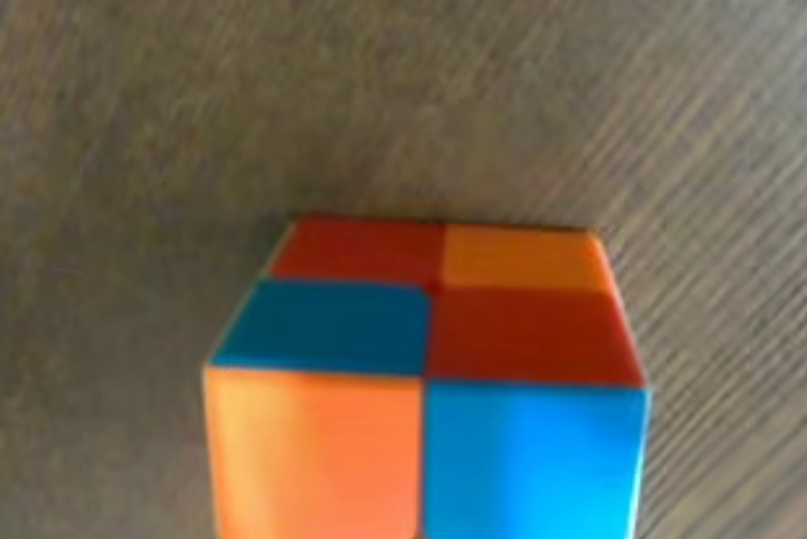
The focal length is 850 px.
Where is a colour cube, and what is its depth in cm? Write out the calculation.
Location: (425, 389)
Edge pixels: (211, 453), (640, 469)
Size in pixels = √((640 - 211)² + (469 - 453)²) = 429 px
Actual size ≈ 4.9 cm
Depth = focal length · actual size / size in pixels = 850 · 4.9 / 429 = 9.7 cm
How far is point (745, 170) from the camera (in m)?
0.133
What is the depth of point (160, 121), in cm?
13.7
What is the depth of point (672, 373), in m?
0.146
